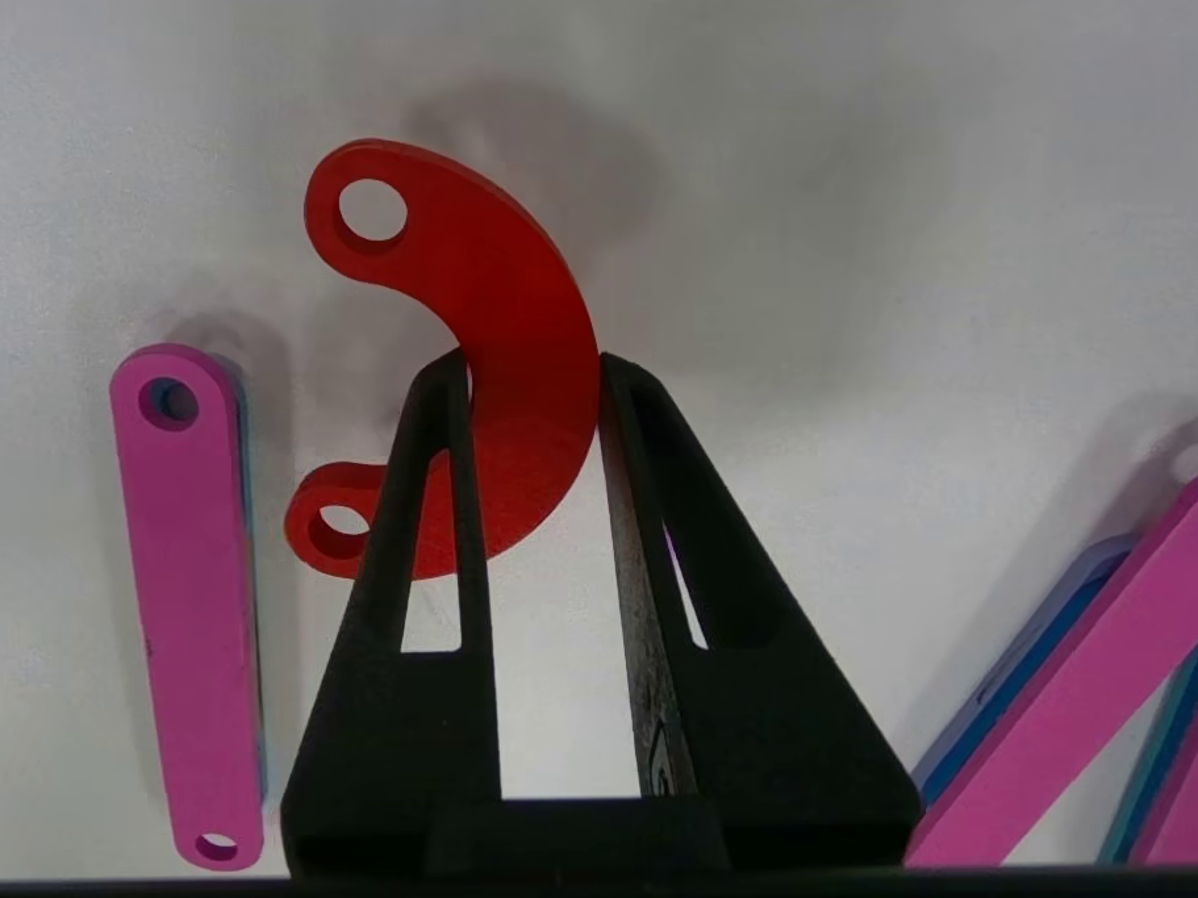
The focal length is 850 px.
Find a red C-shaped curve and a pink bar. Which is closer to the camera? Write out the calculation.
Red C-shaped curve: pixel (485, 333), depth ~ 12.1 cm
Pink bar: pixel (188, 597), depth ~ 15.7 cm
Comparison: 12.1 < 15.7
Closer: red C-shaped curve
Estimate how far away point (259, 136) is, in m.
0.129
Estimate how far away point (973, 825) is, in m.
0.178
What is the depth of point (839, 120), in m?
0.125
